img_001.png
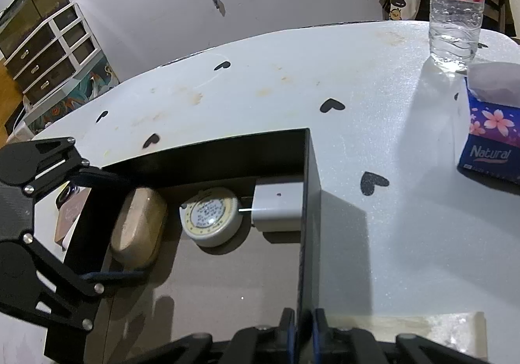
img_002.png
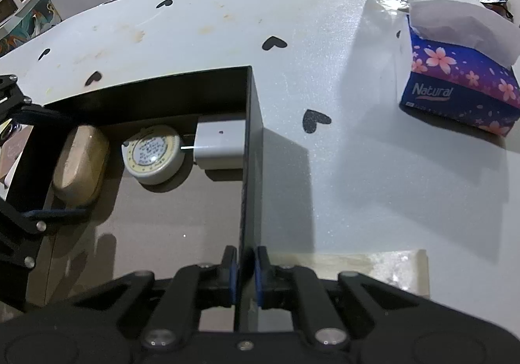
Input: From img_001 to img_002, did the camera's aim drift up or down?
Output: down
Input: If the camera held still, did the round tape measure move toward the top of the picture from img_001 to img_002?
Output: yes
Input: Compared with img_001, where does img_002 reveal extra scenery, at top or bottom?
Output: bottom
